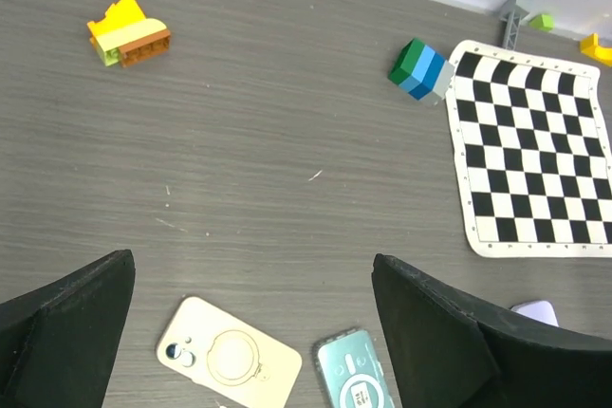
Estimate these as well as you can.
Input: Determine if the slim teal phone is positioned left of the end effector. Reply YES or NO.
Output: NO
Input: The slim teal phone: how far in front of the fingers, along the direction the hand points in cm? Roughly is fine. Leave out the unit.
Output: 8
